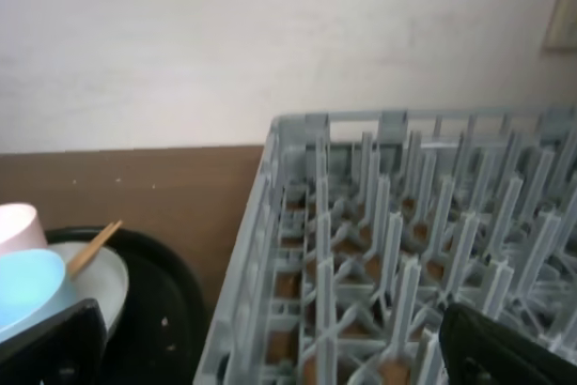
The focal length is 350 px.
(1) In image coordinates, is the end effector's position left of the small pink cup at x=17, y=236?
A. No
B. Yes
Solution: A
(2) Is the light-blue cup at x=12, y=293 within a 40 cm straight-line reach from the fingertips of the gripper?
A. No
B. Yes
Solution: B
